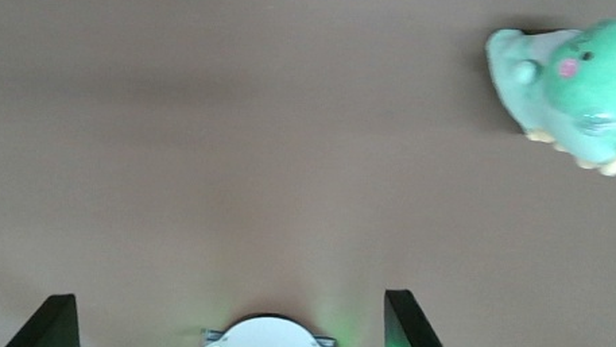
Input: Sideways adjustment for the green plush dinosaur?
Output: Right 11.0 in.
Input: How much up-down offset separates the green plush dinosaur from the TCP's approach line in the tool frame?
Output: Up 1.7 in.
